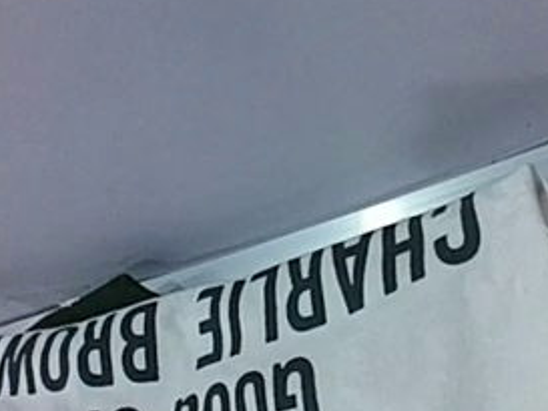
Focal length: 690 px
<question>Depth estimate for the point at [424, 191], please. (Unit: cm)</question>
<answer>23.2 cm</answer>
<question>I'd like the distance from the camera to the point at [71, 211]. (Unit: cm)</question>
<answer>22.2 cm</answer>
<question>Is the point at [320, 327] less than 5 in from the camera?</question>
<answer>Nope</answer>
